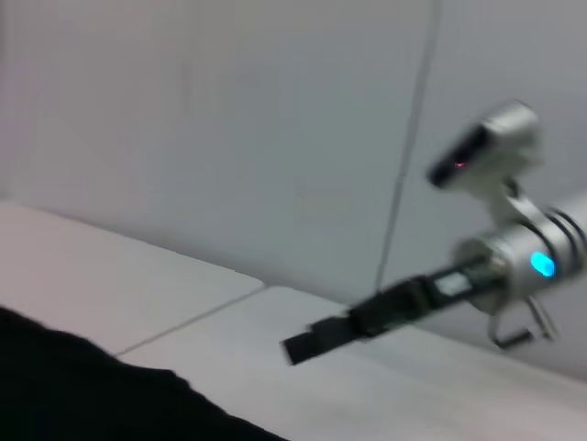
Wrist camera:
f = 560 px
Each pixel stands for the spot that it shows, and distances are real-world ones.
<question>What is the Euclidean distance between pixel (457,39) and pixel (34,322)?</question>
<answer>643 mm.</answer>
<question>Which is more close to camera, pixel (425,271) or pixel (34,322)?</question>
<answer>Pixel (34,322).</answer>
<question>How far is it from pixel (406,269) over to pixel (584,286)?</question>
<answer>237 mm.</answer>
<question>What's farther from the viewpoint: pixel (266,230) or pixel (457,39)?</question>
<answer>Pixel (266,230).</answer>
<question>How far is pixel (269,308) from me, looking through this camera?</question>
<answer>780 mm.</answer>
